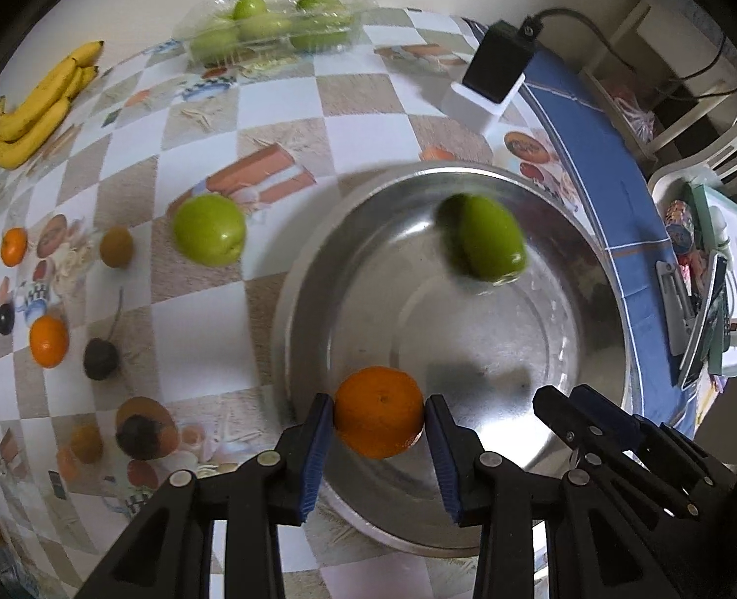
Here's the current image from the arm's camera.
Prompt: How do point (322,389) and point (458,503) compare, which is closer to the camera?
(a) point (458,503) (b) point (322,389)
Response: (a) point (458,503)

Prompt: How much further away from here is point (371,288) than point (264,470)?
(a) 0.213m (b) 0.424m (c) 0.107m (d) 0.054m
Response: (c) 0.107m

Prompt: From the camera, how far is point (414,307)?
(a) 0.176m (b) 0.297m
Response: (a) 0.176m

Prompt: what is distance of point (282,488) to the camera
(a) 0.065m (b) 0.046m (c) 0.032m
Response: (a) 0.065m

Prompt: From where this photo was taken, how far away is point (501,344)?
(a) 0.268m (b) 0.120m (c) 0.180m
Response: (c) 0.180m

